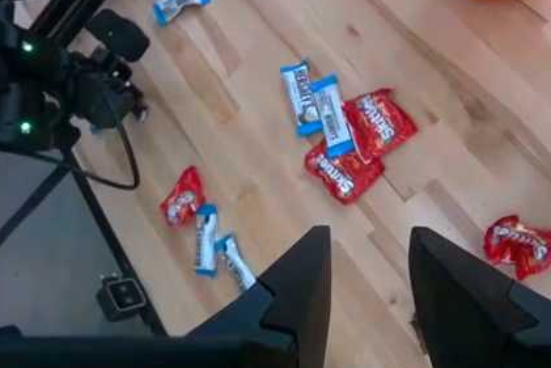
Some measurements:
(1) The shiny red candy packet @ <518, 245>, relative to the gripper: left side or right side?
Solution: Right
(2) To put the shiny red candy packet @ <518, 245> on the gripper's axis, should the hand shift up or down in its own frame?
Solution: Down
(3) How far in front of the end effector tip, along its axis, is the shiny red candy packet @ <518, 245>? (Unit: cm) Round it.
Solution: ~26cm
